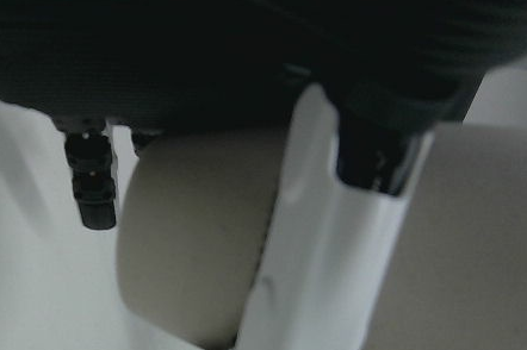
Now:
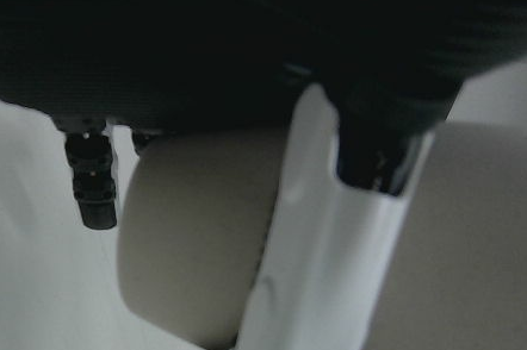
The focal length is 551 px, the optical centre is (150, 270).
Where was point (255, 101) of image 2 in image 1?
on the gripper
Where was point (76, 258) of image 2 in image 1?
[97, 303]
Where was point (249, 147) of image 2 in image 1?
on the gripper
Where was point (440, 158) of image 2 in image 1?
on the gripper
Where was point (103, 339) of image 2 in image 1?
out of view
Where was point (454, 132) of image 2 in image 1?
on the gripper
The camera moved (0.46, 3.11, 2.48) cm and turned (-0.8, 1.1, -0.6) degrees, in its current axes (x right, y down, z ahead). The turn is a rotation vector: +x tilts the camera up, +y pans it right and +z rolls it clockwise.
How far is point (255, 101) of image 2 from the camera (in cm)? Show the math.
Match in image 1: it moves with the camera, so can't triangulate
Estimated depth ≈ 9.0 cm
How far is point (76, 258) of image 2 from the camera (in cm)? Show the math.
Match in image 1: (97, 303)
Lens distortion: small
With the camera's turn undone = (97, 303) rotated by (0.8, -1.1, 0.6) degrees = (86, 295)
Shift in y = 295 - 258 = 37 px
Pixels from centre = 295 - 270 = 25 px
Depth = (focal length × move down - pixels from centre × move ahead) / shift = (551 × 3.11 - 25 × 2.48) / 37 = (1713.61 - 62) / 37 = 1651.61 / 37 = 44.6 cm
